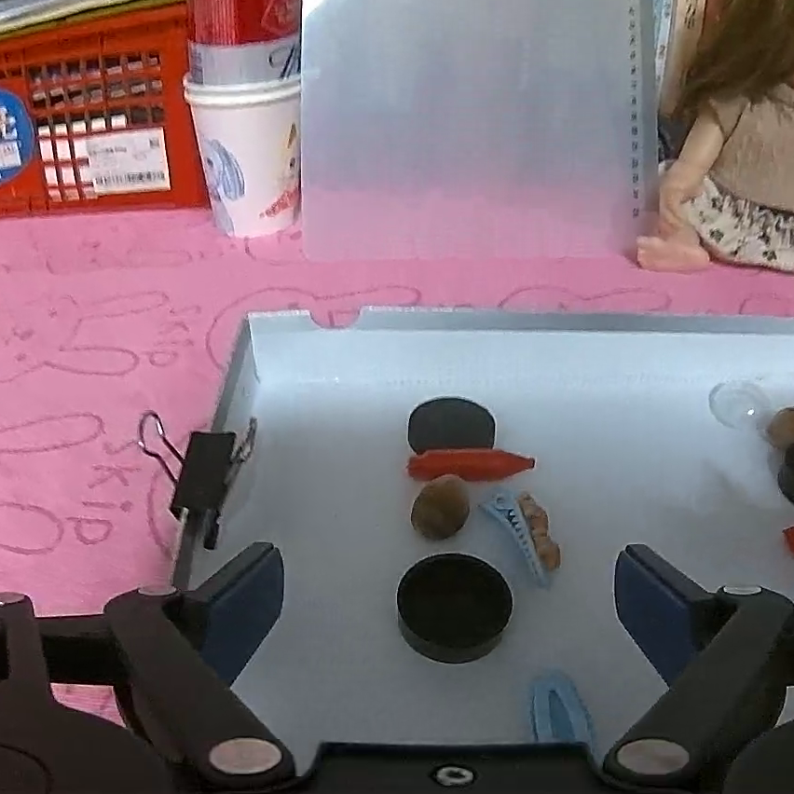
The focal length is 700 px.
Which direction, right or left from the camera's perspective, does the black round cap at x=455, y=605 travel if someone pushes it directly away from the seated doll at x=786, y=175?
Left.
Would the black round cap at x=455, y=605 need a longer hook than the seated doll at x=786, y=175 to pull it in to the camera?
No.
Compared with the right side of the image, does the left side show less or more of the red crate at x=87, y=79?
More.
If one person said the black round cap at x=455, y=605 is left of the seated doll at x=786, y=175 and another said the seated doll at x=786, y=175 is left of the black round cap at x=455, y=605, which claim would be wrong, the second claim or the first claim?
The second claim.
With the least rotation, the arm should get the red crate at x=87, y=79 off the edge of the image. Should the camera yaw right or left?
Right.
